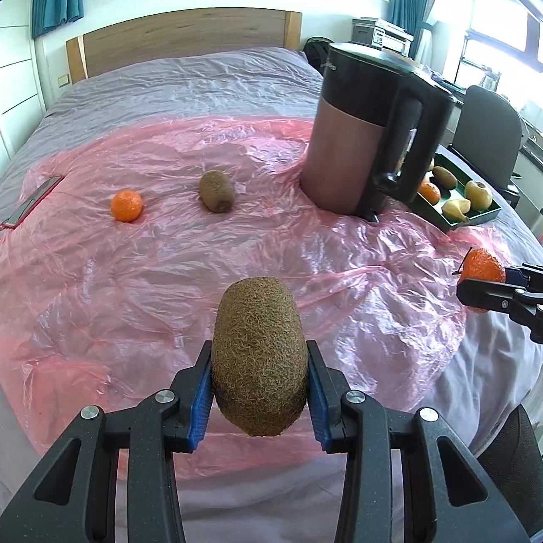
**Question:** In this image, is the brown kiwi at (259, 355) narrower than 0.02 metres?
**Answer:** no

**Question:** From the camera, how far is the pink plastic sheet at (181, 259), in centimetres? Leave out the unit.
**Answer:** 26.5

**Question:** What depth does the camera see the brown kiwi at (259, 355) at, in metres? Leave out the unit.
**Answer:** 0.090

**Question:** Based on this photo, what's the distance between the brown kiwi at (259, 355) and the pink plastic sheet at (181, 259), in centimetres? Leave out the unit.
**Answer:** 19.9

